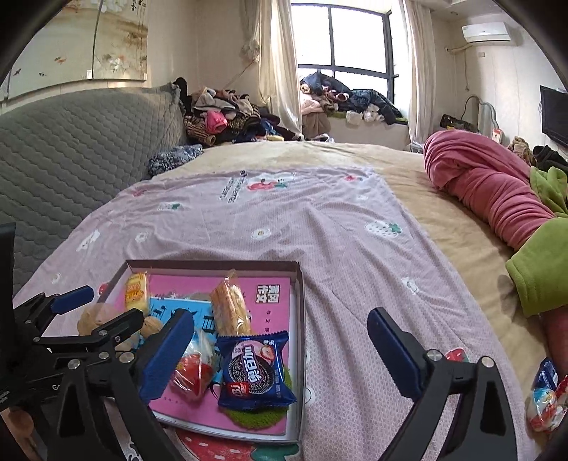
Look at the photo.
How far off is the point at (331, 277) from whoever took this picture? In inches, please. Round it. Write numbers in words. Answer: Twelve inches
Find the distance between the point at (314, 302) and the point at (331, 277). In inches, please. Round it. Write numbers in words. Answer: Two inches
Which sits further from the lens, the point at (314, 302) or the point at (292, 378)? Answer: The point at (314, 302)
Determine the distance from the point at (191, 104) to the point at (164, 94). In inches, please. Round it. Write numbers in words. Answer: Fifteen inches
depth of the point at (164, 94)
In inches, please. Round it. Write numbers in words. Answer: Forty-four inches
